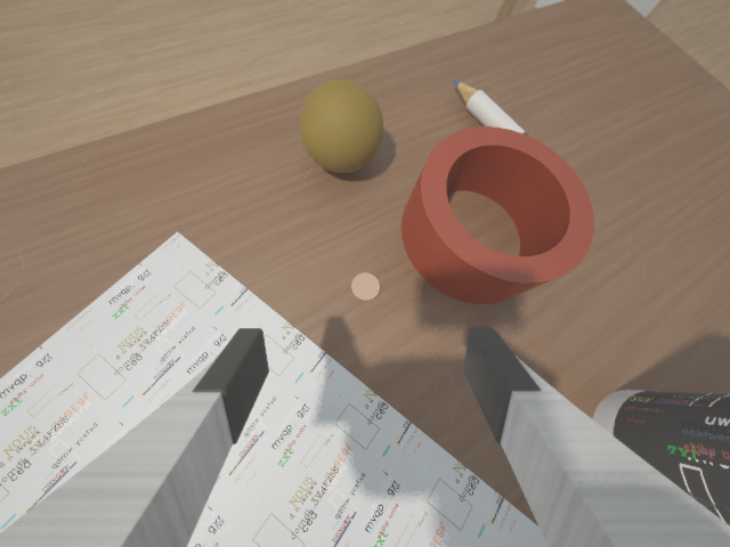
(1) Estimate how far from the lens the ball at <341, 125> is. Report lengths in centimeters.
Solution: 17.3 centimeters
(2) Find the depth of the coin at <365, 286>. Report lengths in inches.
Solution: 7.5 inches
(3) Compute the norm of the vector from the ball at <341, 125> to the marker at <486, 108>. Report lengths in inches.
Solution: 5.6 inches
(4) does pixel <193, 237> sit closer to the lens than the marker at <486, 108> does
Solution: yes
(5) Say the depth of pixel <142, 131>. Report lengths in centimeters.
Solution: 21.3 centimeters
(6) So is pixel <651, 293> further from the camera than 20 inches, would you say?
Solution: no
